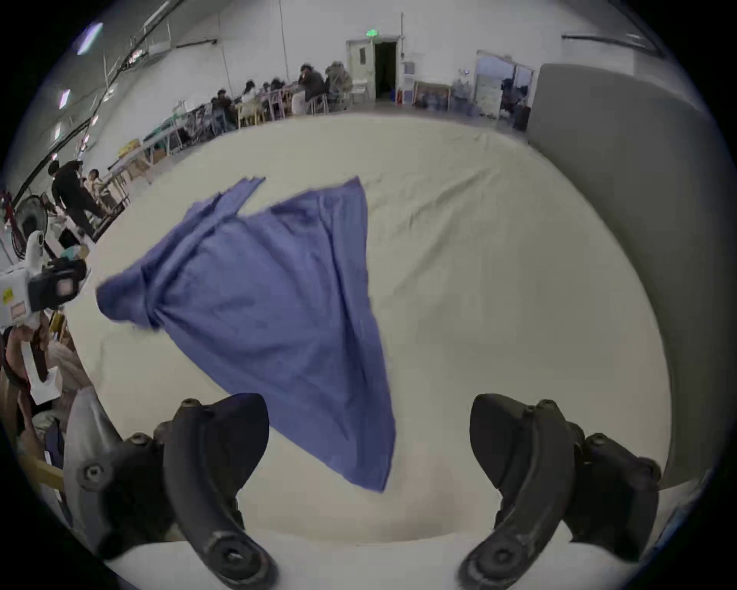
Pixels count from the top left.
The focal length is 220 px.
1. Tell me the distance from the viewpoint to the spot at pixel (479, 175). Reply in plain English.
Seen from the camera, the spot at pixel (479, 175) lies at a depth of 0.401 m.
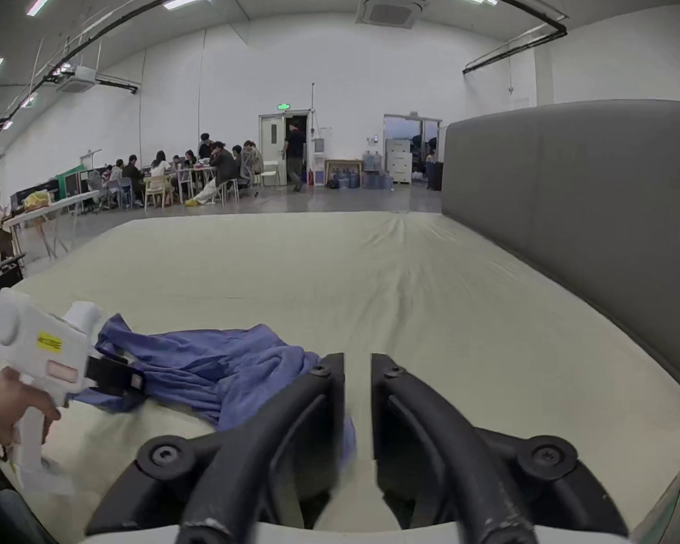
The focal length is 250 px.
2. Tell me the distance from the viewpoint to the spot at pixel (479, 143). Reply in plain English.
Seen from the camera, the spot at pixel (479, 143) lies at a depth of 0.829 m.
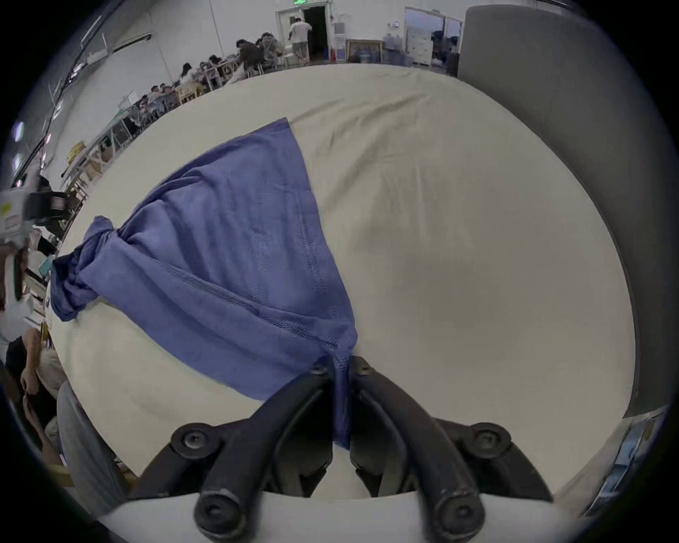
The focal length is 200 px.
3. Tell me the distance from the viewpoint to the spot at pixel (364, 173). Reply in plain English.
Seen from the camera, the spot at pixel (364, 173) lies at a depth of 0.189 m.
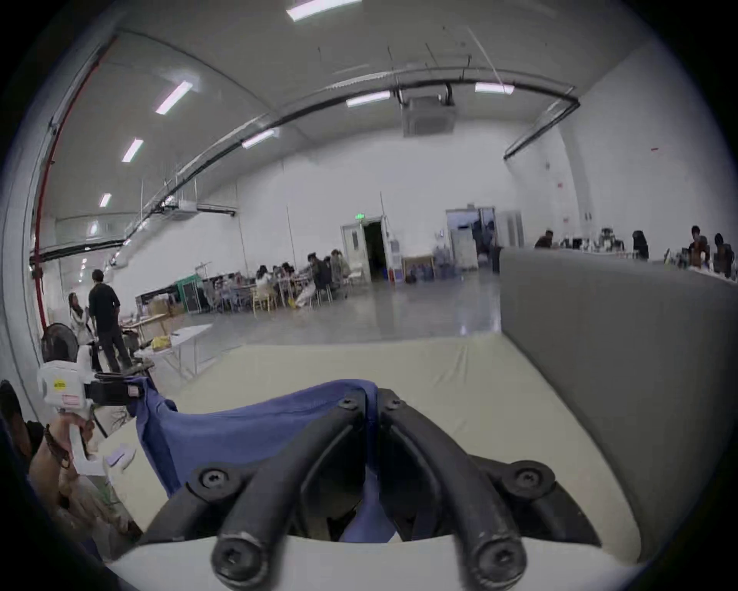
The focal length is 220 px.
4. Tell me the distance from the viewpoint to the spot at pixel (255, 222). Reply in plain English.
Seen from the camera, the spot at pixel (255, 222) lies at a depth of 7.647 m.
